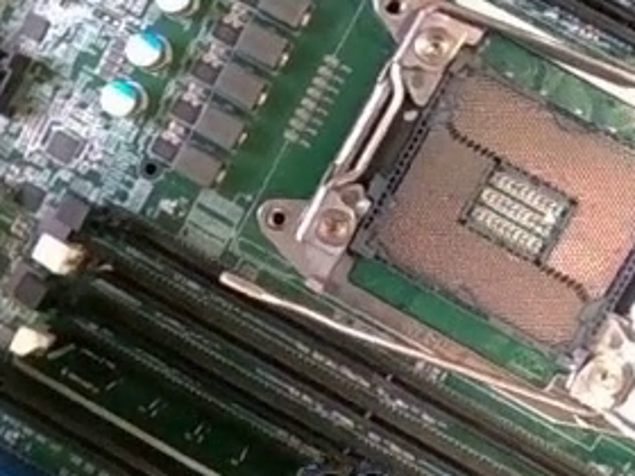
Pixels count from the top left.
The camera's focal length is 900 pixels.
I'd like to know the width of the bare processor socket at column 511, row 205.
Answer:
0.06 m
